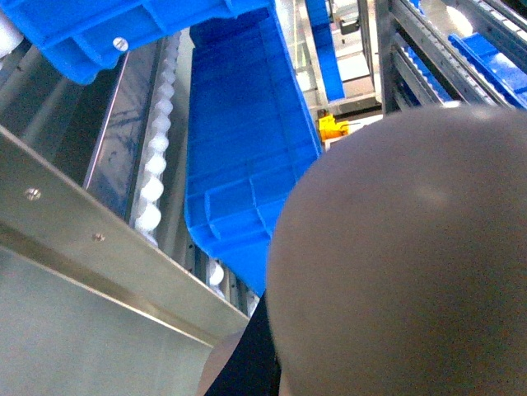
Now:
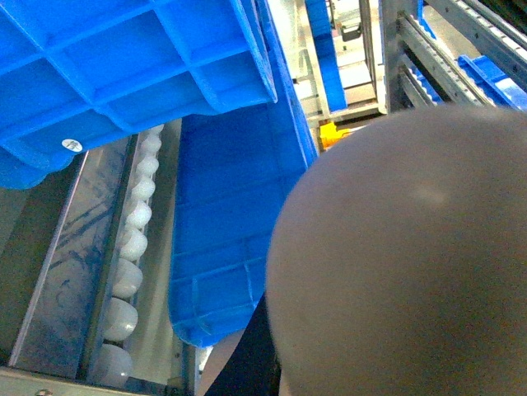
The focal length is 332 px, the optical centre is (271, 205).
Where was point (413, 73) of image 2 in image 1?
[406, 51]
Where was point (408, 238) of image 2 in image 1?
on the gripper
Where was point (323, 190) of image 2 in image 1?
moved
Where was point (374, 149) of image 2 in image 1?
on the gripper
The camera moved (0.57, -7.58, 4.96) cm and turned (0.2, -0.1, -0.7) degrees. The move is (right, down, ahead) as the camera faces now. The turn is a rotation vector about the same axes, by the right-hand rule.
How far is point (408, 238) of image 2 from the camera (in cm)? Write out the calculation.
Match in image 1: it moves with the camera, so can't triangulate
Estimated depth ≈ 5.7 cm
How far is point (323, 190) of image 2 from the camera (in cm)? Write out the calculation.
Match in image 1: it moved, so can't triangulate
Estimated depth ≈ 6.9 cm
